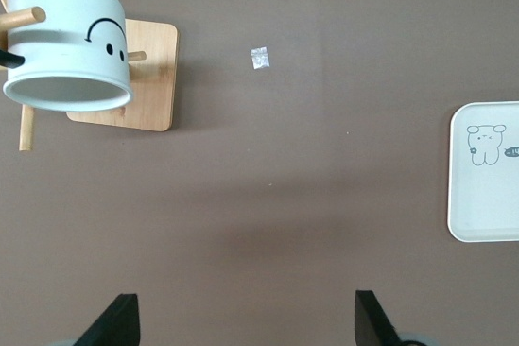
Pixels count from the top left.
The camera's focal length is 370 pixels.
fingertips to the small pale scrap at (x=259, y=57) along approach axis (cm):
40.4
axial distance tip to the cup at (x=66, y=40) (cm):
12.1
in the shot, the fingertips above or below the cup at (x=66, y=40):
below
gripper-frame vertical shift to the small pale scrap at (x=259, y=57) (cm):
18.5 up
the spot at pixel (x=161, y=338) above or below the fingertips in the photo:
below
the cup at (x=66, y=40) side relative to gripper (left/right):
left
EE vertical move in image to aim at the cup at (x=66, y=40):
up
